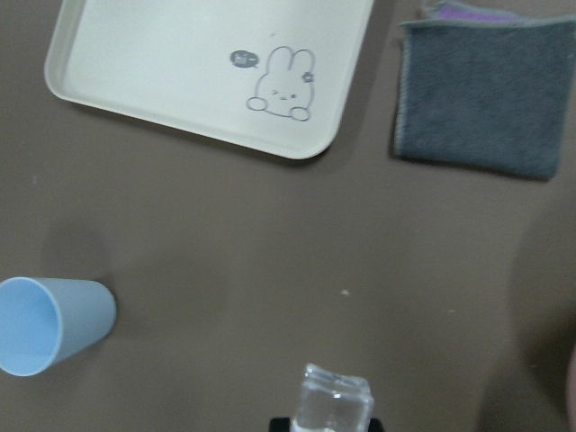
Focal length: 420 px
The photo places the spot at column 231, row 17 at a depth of 38.9 cm.
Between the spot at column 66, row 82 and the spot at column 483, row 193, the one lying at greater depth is the spot at column 66, row 82.
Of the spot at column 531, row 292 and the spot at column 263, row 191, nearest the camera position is the spot at column 531, row 292.
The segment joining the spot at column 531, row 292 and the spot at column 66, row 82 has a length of 47.2 cm.
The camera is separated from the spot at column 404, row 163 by 34.3 cm.
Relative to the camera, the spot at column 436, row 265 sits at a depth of 33.1 cm.
